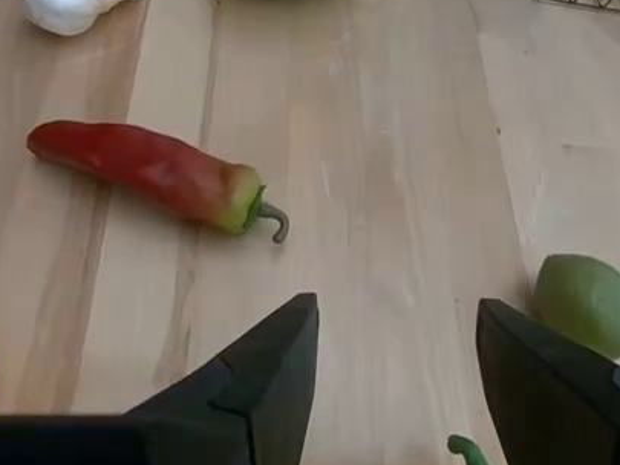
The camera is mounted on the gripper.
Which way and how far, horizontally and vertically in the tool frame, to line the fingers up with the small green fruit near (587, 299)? Right by 10.4cm, down by 6.3cm
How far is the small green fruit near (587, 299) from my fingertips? Around 17.4cm
